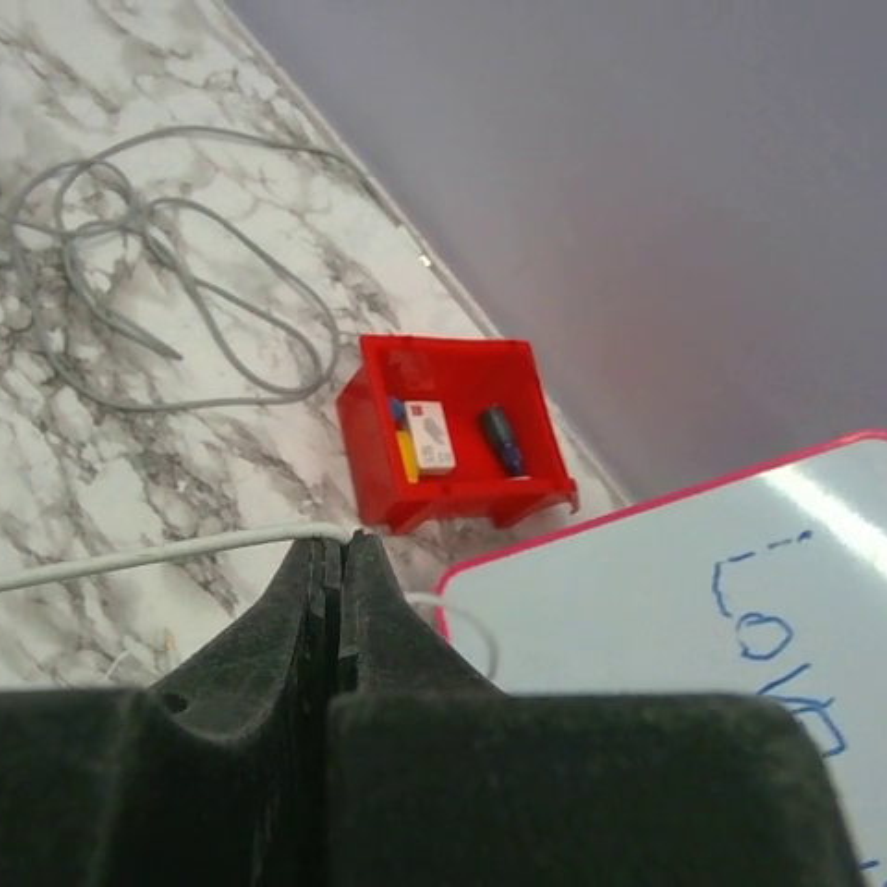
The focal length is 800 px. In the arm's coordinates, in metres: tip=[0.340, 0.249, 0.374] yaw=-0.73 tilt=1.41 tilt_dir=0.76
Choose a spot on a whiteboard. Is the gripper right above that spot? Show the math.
Whiteboard: pixel (788, 583)
Where the gripper would land: (95, 787)
Offset right in the picture ≈ 0.340 m
Offset up in the picture ≈ 0.102 m
Picture right, in the arm's axes = (cos(yaw), sin(yaw)) = (cos(-0.73), sin(-0.73)) = (0.745, -0.667)
Picture up, in the arm's axes = (-sin(yaw), cos(yaw)) = (0.667, 0.745)
Move = offset right × picture right + offset up × picture up = 0.340 × (0.745, -0.667) + 0.102 × (0.667, 0.745) = (0.321, -0.151) m
Goal = tip + move = (0.340, 0.249) + (0.321, -0.151) = (0.661, 0.098) m
Length of the move = √(0.321² + (-0.151)²) = 0.355 m
Lined up (within 0.02 m)? 0.355 ≥ 0.02, so no
